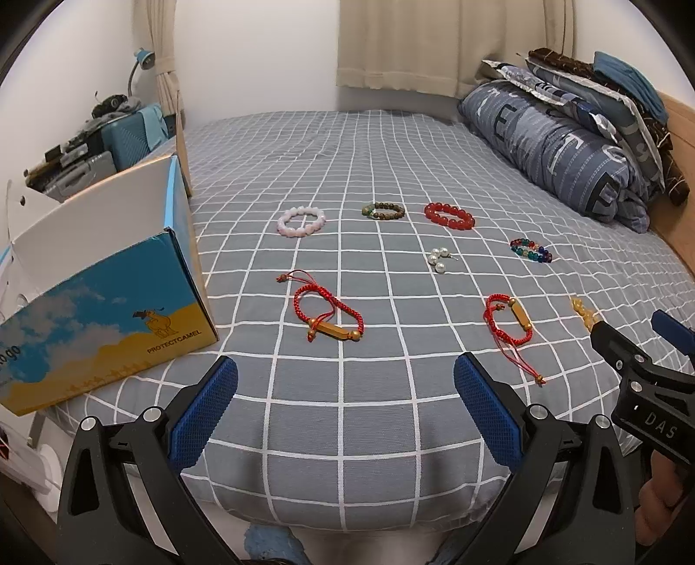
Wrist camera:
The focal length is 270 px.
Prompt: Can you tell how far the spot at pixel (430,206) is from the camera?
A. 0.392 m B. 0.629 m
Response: A. 0.392 m

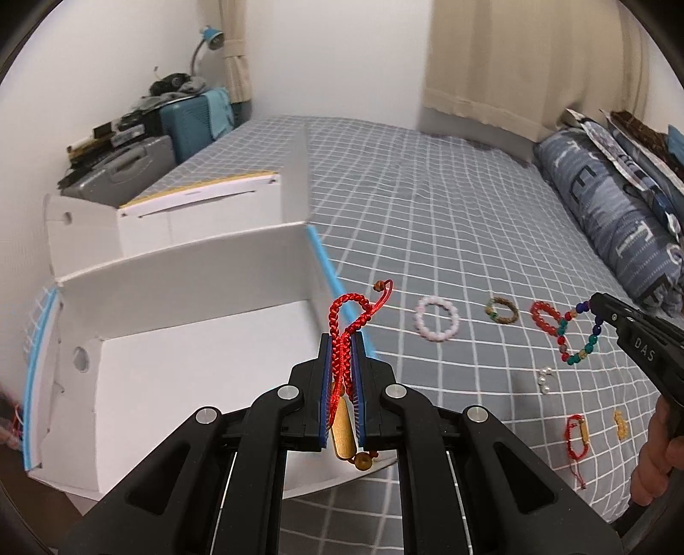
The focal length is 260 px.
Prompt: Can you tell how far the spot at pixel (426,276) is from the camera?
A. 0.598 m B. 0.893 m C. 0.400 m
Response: C. 0.400 m

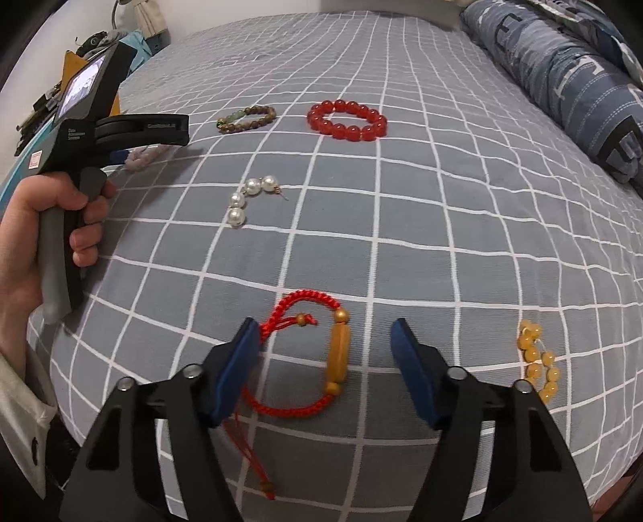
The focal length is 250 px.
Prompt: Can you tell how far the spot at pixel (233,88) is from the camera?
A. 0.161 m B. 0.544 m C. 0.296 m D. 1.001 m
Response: C. 0.296 m

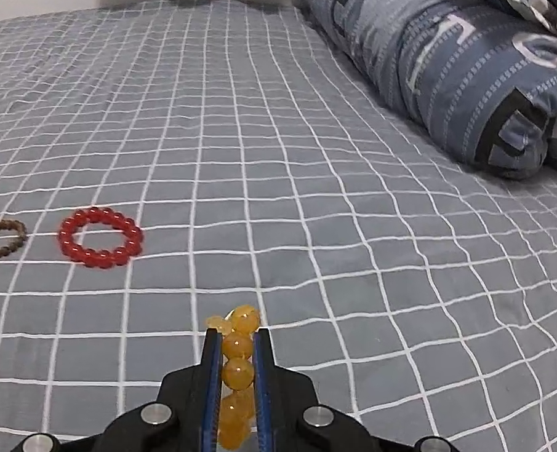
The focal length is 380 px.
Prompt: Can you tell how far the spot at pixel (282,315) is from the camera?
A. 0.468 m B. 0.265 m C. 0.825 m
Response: B. 0.265 m

